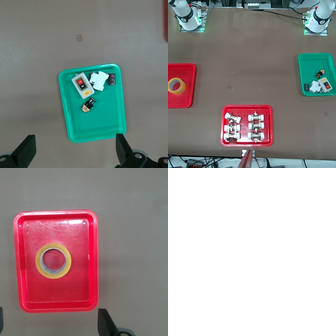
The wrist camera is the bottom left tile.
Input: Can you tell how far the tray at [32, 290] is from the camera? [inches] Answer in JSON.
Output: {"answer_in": 22.1}
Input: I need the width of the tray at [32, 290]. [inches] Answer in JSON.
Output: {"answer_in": 10.5}
